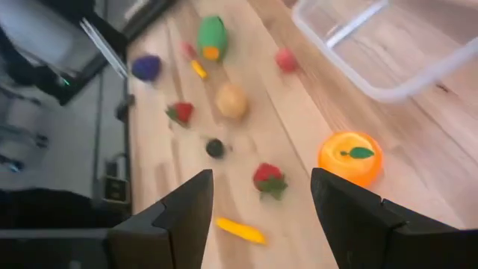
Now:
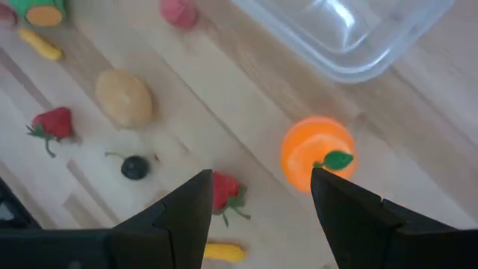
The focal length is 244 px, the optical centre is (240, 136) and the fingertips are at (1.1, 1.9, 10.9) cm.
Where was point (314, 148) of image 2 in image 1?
[344, 142]
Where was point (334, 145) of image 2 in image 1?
[360, 142]
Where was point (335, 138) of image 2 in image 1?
[363, 139]
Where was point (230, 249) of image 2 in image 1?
[255, 232]
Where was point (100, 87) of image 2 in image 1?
[219, 93]
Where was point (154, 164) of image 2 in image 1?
[229, 152]
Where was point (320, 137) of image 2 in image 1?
[351, 134]
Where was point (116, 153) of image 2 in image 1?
[206, 139]
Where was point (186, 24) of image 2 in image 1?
[287, 67]
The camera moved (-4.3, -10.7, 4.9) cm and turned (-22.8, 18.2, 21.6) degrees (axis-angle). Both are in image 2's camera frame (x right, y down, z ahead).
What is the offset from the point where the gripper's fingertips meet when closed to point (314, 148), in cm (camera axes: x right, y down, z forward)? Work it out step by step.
In image 1: (344, 142)
Lens distortion: small
Corrected for the turn = (344, 142) rotated by (22.8, -18.2, -21.6) degrees = (243, 19)
Shift in y = 19 - 148 = -129 px
Pixels from centre = 19 - 136 = -117 px
Depth = (focal length * move down - pixels from centre * move ahead) / shift = (244 * (-10.7) - (-117) * 4.9) / (-129) = (-2610.8 - (-573.3)) / (-129) = -2037.5 / (-129) = 15.8 cm
Right of the camera = (x - centre x) * depth / focal length = (314 - 240) * 15.8 / 244 = 4.8 cm
Down from the camera = (y - centre y) * depth / focal length = (148 - 136) * 15.8 / 244 = 0.8 cm
Offset = (right, down, depth) - fingertips = (4.8, 0.8, 15.8) - (1.1, 1.9, 10.9) = (3.7, -1.1, 4.9) cm
Would closing now pinch that exact spot? no
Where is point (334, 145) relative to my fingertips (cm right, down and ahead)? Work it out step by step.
In image 1: (360, 142)
Lens distortion: small
Corrected for the turn = (360, 142) rotated by (22.8, -18.2, -21.6) degrees = (258, 14)
Shift in y = 14 - 145 = -131 px
Pixels from centre = 14 - 136 = -122 px
Depth = (focal length * move down - pixels from centre * move ahead) / shift = (244 * (-10.7) - (-122) * 4.9) / (-131) = (-2610.8 - (-597.8)) / (-131) = -2013 / (-131) = 15.4 cm
Right of the camera = (x - centre x) * depth / focal length = (334 - 240) * 15.4 / 244 = 5.9 cm
Down from the camera = (y - centre y) * depth / focal length = (145 - 136) * 15.4 / 244 = 0.6 cm
Offset = (right, down, depth) - fingertips = (5.9, 0.6, 15.4) - (1.1, 1.9, 10.9) = (4.8, -1.3, 4.5) cm
Would closing now pinch that exact spot? no
